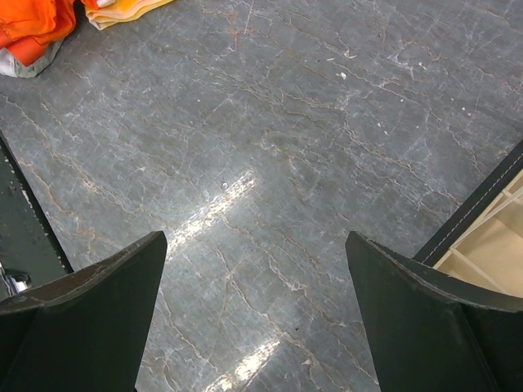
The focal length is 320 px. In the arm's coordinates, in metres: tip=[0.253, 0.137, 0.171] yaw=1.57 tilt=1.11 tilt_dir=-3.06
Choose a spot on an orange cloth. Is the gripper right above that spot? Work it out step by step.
Orange cloth: pixel (31, 24)
Going straight down, the gripper lands at: (286, 258)
Gap right in the picture ~ -0.283 m
Gap up in the picture ~ 0.268 m
Picture right, in the arm's axes = (cos(yaw), sin(yaw)) = (cos(1.57), sin(1.57)) = (0.001, 1.000)
Picture up, in the arm's axes = (-sin(yaw), cos(yaw)) = (-1.000, 0.001)
Move = gap right * picture right + gap up * picture up = -0.283 * (0.001, 1.000) + 0.268 * (-1.000, 0.001) = (-0.268, -0.283) m
Target = tip + move = (0.253, 0.137) + (-0.268, -0.283) = (-0.015, -0.146) m
Length of the move = sqrt((-0.268)**2 + (-0.283)**2) = 0.390 m
Lined up (within 0.02 m)? 0.390 >= 0.02, so no
